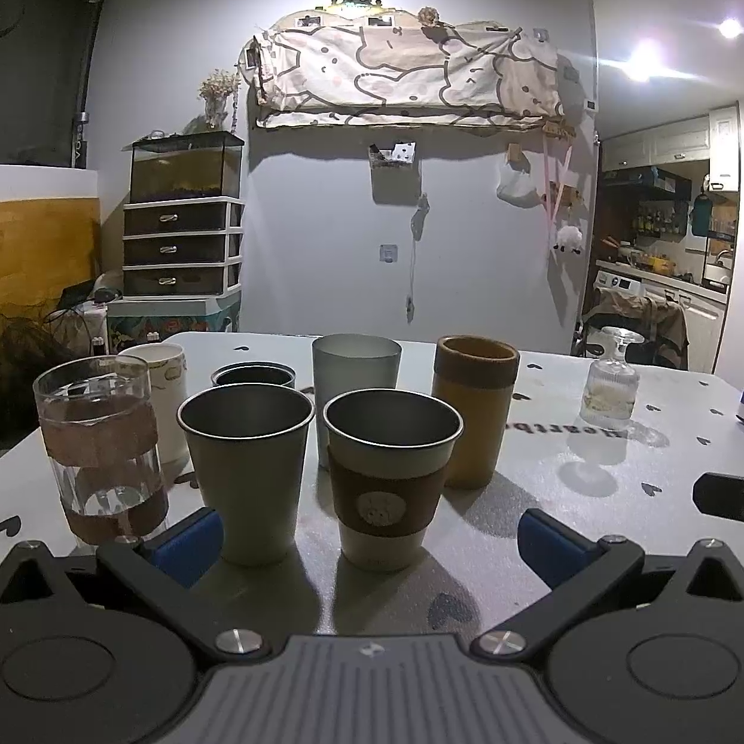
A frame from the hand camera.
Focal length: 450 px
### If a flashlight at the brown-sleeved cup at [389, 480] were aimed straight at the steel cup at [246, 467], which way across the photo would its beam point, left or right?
Left

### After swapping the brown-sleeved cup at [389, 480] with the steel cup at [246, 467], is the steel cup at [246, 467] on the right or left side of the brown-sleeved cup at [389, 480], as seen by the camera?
Right

